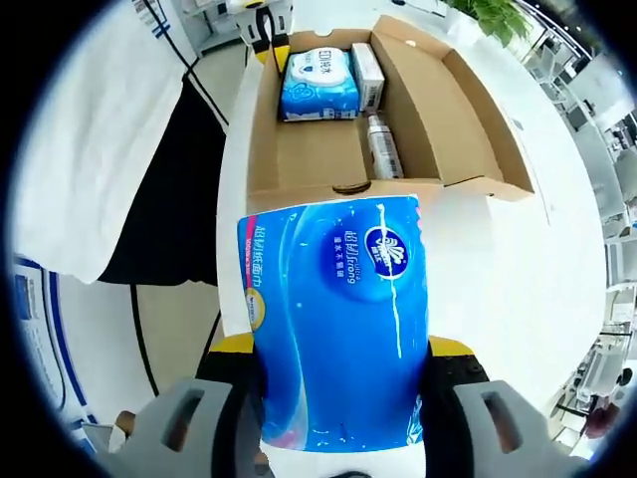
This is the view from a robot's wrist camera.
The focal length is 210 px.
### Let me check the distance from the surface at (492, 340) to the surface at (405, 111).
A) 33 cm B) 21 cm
A

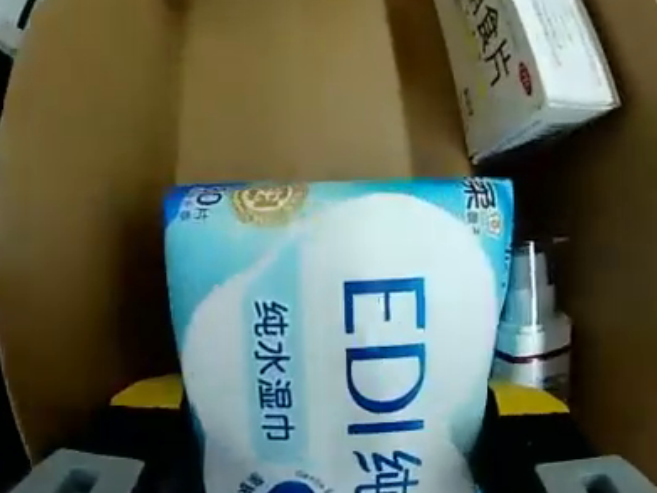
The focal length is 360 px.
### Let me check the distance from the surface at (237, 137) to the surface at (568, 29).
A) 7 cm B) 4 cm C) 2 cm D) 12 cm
D

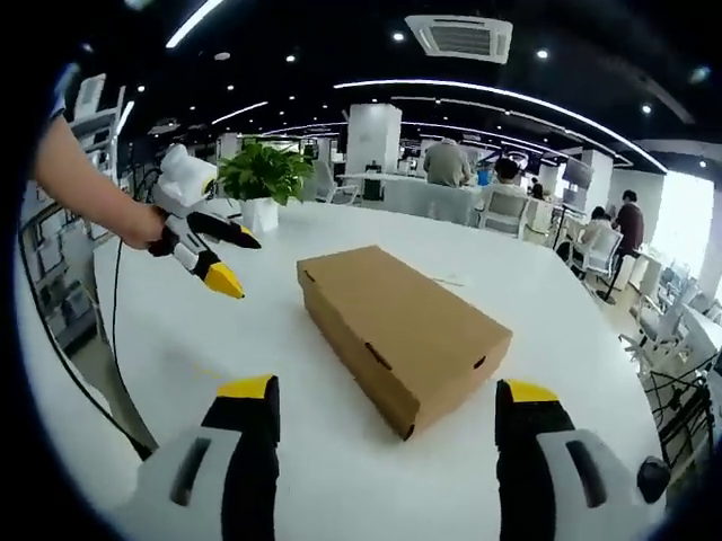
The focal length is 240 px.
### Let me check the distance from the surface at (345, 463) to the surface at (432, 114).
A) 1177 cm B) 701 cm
B

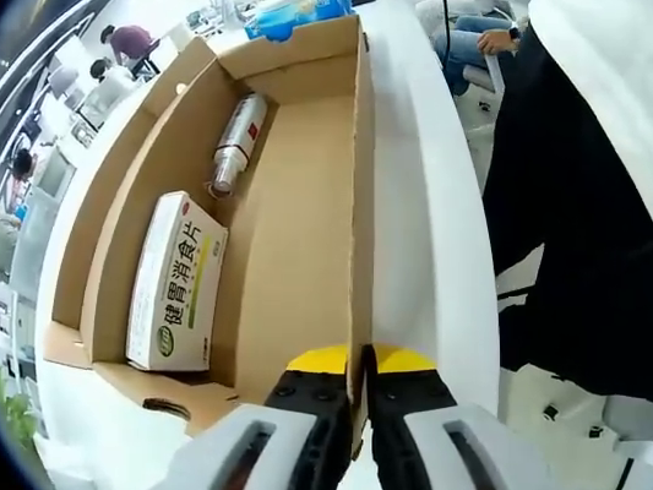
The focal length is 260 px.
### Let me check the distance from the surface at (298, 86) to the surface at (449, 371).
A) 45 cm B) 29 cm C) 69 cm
B

